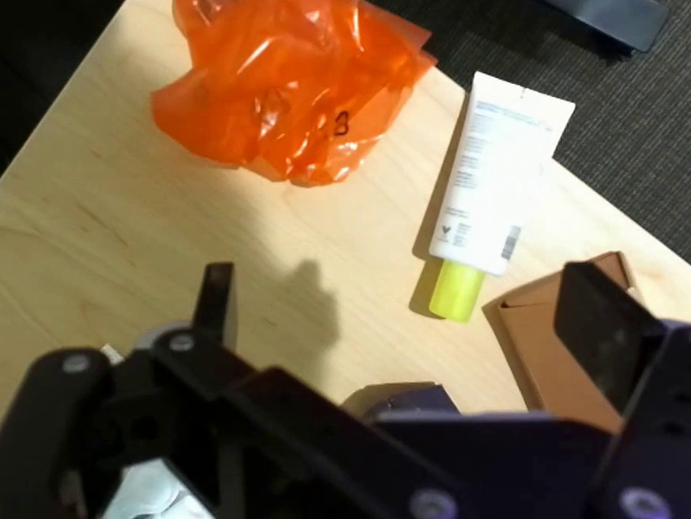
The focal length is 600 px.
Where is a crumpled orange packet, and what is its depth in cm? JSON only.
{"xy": [293, 71], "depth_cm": 28.5}
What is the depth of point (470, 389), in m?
0.330
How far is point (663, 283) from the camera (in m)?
0.315
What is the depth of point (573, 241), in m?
0.318
